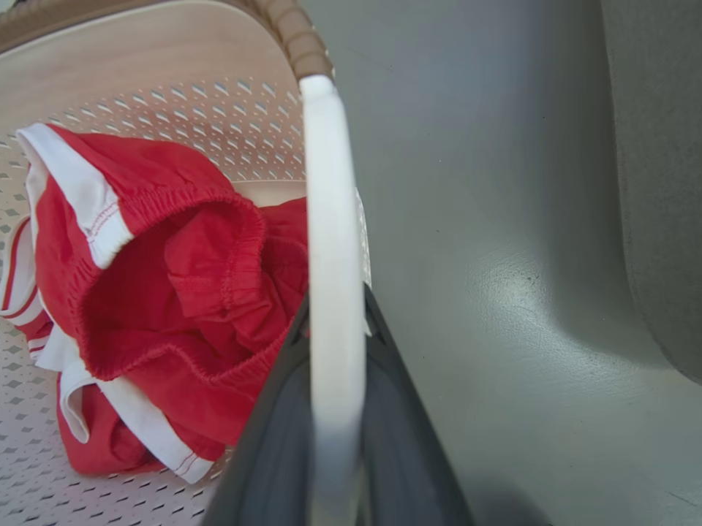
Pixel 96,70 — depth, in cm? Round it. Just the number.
16
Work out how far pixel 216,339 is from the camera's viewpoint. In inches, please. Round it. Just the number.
6
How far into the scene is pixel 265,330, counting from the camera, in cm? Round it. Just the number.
16
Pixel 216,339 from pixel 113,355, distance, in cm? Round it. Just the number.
5
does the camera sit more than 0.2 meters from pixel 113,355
no
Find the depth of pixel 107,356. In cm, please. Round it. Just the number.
16
